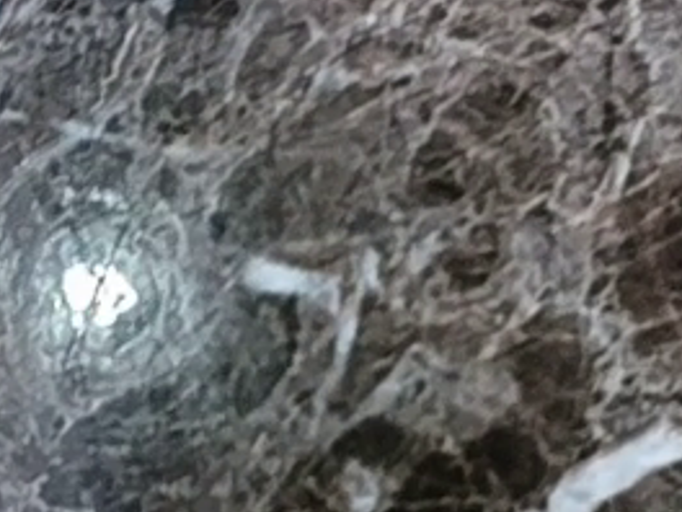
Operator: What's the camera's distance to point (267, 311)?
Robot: About 10.2 cm
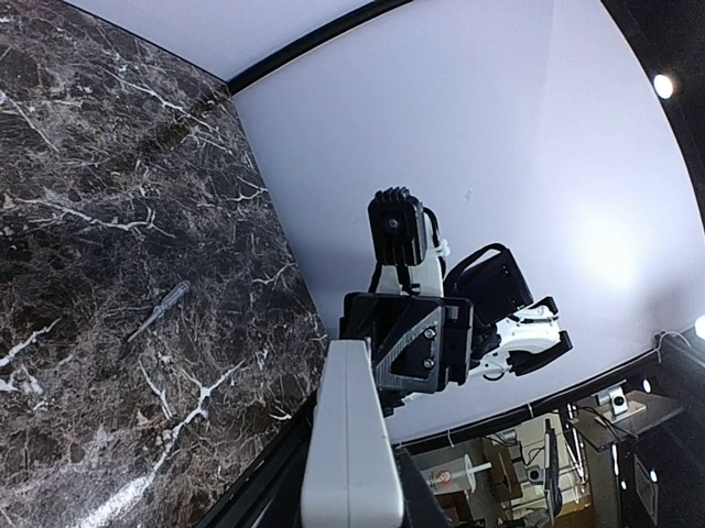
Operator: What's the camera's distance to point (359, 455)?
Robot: About 7.6 cm
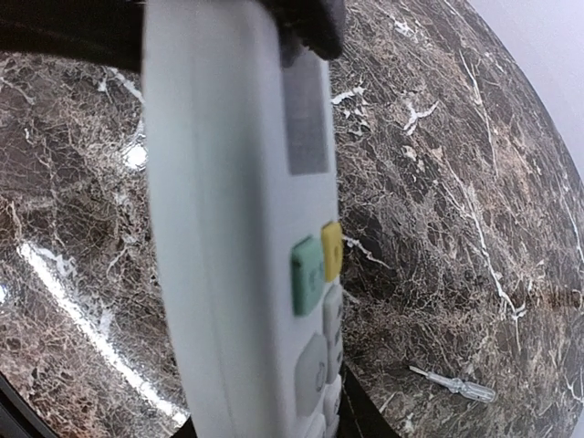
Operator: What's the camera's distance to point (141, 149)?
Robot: About 17.7 cm
